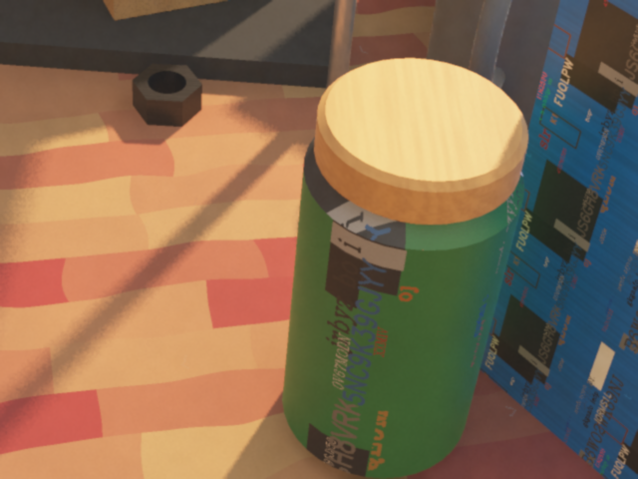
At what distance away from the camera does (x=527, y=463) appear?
15.92 inches

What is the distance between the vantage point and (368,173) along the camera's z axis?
0.31 meters

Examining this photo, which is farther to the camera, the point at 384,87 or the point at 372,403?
the point at 372,403

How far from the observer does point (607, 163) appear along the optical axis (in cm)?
34.3

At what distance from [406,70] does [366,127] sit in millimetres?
29

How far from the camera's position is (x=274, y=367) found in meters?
0.43

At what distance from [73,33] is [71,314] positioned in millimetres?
159

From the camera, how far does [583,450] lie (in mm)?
404

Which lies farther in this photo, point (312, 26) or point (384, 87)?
point (312, 26)

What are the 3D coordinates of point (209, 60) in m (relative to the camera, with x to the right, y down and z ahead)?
(-0.048, -0.078, 0.537)

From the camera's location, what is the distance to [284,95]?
540mm

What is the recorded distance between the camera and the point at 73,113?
1.704 ft

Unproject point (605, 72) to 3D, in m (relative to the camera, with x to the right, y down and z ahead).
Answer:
(0.077, -0.045, 0.330)

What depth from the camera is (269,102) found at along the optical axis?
53.6cm

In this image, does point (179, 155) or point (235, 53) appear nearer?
point (179, 155)

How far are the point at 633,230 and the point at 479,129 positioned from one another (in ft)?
0.19

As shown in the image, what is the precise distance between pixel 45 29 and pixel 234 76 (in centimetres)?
8.6
